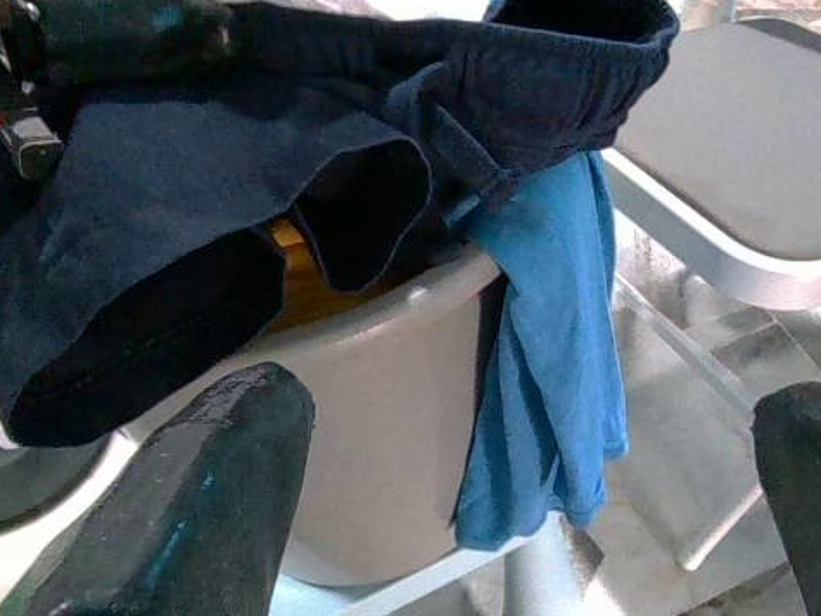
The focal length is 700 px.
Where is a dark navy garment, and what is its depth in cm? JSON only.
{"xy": [372, 130], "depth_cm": 22.4}
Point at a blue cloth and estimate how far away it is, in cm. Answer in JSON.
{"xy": [550, 428], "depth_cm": 37.0}
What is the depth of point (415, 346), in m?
0.301
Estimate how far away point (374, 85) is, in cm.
24.2
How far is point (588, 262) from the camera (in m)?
0.331
